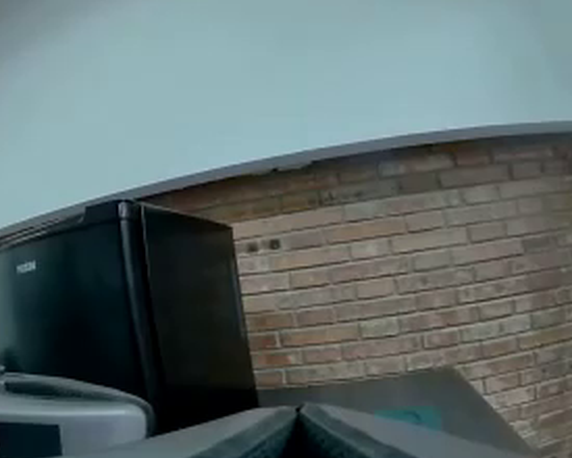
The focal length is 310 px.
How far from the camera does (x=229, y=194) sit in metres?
1.02

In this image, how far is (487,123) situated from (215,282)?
0.82 meters

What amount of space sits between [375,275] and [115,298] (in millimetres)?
714

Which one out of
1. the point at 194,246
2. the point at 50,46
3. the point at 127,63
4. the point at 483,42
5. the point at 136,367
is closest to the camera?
the point at 136,367

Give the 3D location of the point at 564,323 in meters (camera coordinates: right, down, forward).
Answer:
(0.885, 0.292, 0.764)

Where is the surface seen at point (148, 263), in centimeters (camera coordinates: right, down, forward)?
(-19.7, 4.8, 43.2)

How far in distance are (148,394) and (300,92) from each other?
2.686 ft

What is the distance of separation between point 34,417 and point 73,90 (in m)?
1.33

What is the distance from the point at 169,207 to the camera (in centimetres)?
106.2

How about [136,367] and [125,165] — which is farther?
[125,165]

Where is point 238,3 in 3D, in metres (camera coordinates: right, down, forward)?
(-0.169, -0.769, 0.953)

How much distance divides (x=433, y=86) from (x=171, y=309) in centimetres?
86.2

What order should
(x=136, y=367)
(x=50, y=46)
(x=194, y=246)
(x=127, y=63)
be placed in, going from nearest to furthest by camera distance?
(x=136, y=367) → (x=194, y=246) → (x=127, y=63) → (x=50, y=46)

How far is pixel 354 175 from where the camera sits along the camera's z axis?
95.2 cm

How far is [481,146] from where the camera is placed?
88.5 cm

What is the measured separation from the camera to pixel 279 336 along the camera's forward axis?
3.077ft

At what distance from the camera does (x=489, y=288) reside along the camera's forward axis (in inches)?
32.76

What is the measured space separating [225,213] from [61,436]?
918 millimetres

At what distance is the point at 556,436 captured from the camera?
0.72m

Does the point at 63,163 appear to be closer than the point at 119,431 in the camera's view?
No

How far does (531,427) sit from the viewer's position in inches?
29.22

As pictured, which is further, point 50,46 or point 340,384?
point 50,46

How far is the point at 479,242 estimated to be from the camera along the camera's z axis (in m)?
0.85
